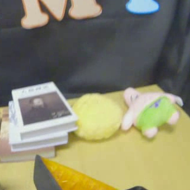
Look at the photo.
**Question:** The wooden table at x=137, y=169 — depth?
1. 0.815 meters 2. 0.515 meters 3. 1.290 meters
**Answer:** 2. 0.515 meters

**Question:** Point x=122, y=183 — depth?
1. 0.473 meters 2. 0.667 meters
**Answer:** 1. 0.473 meters

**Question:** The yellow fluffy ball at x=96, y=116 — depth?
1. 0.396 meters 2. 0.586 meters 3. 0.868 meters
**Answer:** 2. 0.586 meters

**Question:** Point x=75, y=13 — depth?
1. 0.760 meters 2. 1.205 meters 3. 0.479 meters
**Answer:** 1. 0.760 meters

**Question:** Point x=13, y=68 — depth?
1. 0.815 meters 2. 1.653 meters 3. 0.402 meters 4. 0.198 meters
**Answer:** 1. 0.815 meters

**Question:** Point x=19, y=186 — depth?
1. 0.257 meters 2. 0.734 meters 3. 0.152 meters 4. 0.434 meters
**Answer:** 4. 0.434 meters

